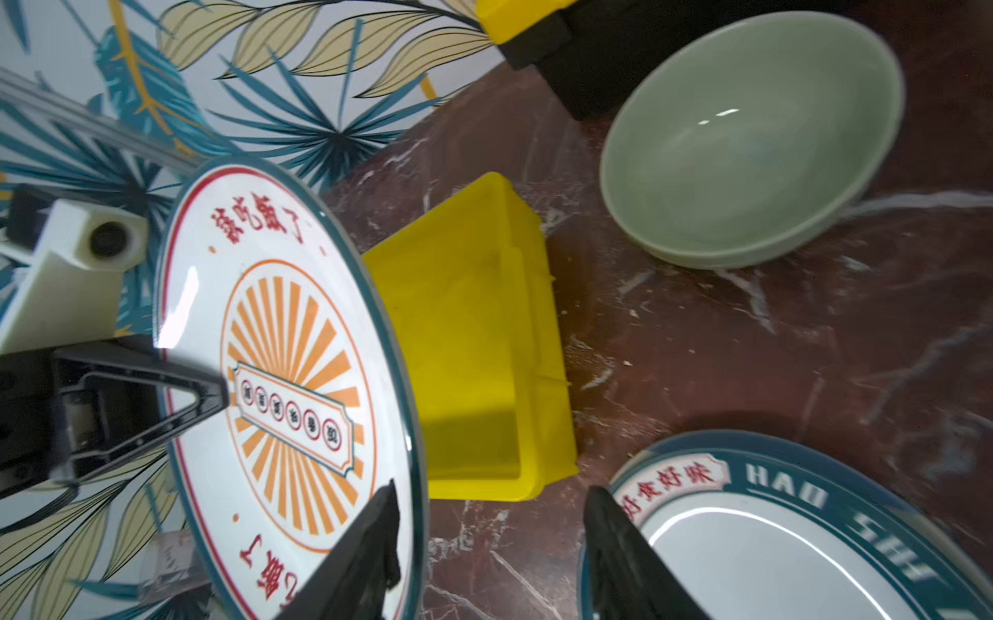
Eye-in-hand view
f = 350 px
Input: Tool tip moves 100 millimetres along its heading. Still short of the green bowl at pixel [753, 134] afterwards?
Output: Yes
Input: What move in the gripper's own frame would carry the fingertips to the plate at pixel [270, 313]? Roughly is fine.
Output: To bring the fingertips to the plate at pixel [270, 313], the gripper must move 95 millimetres left, 13 millimetres up and 78 millimetres forward.
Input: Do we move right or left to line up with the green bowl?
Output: Compared with the jaws, the green bowl is off to the right.
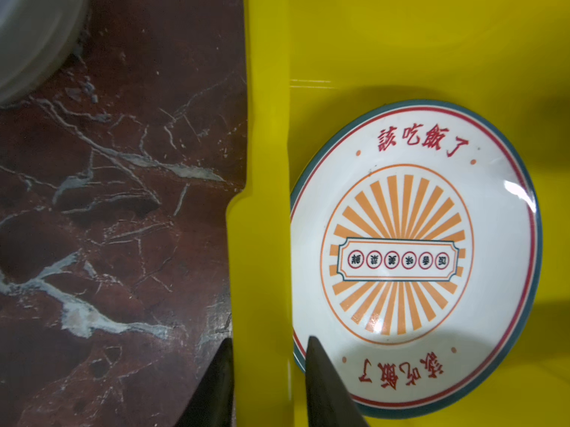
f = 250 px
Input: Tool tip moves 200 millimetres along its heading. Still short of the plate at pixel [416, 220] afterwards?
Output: No
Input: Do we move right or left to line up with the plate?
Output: Compared with the jaws, the plate is off to the right.
